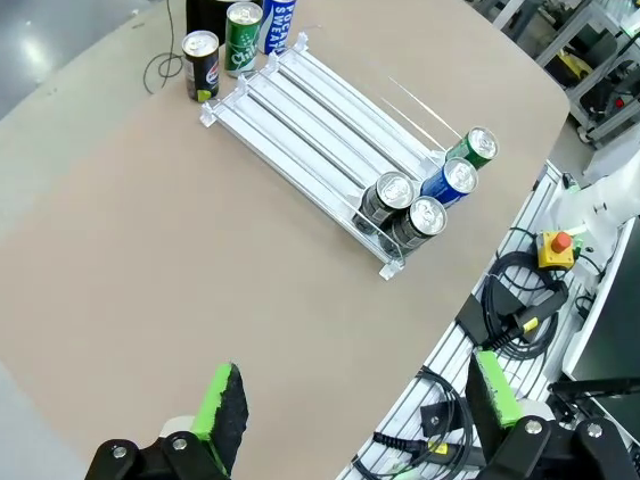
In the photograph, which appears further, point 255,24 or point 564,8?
point 564,8

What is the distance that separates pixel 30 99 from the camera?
1.44 meters

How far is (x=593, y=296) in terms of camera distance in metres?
0.86

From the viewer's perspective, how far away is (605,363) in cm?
75.1

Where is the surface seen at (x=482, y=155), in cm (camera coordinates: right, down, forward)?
(22.5, -11.9, 53.5)

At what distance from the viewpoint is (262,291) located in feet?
1.84

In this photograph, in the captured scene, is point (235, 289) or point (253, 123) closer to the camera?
point (235, 289)

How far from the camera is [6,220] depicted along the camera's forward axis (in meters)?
1.28

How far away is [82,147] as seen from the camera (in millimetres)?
1440

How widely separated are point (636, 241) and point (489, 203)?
1.898ft

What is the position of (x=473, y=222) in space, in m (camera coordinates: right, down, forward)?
(0.262, -0.031, 0.672)

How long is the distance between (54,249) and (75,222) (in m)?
0.05

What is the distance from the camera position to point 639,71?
1.76 m

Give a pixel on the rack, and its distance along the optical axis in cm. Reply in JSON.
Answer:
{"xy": [303, 116], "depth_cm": 64.7}

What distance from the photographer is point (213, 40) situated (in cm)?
52.7

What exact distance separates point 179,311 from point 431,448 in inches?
19.61

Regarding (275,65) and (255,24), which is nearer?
(255,24)

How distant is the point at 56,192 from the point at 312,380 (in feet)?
1.53
